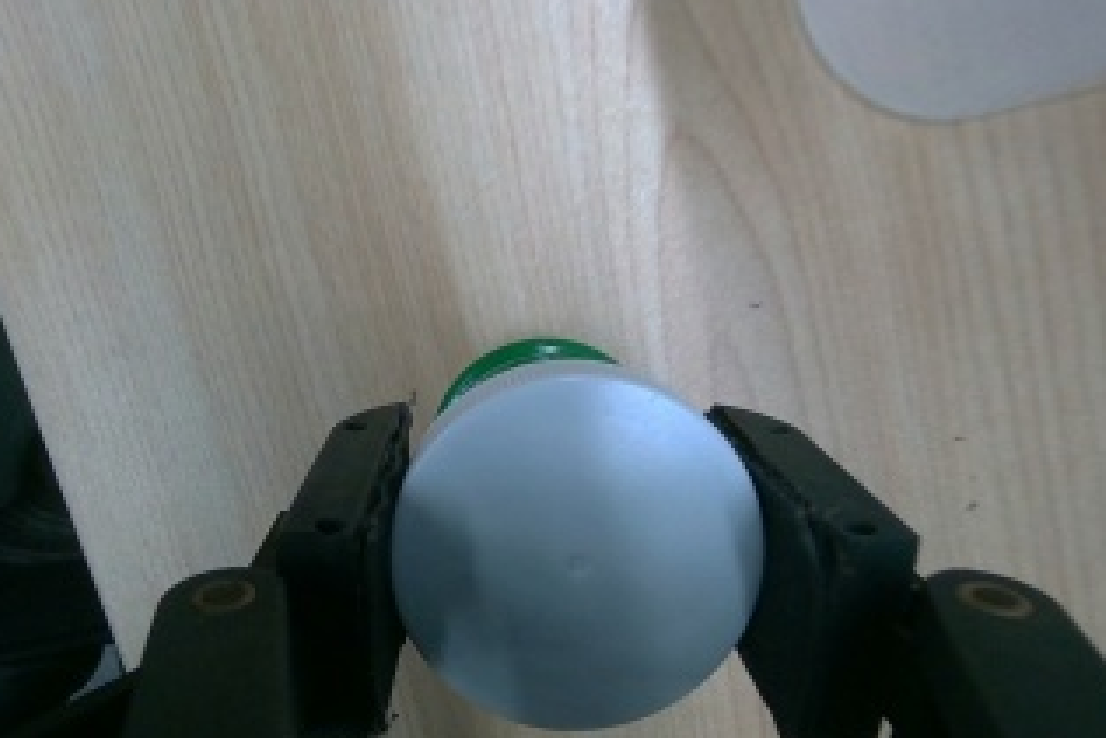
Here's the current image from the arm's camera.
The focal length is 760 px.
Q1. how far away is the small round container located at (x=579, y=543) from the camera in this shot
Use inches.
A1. 3.1 in

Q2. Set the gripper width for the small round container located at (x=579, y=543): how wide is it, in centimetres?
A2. 3.9 cm

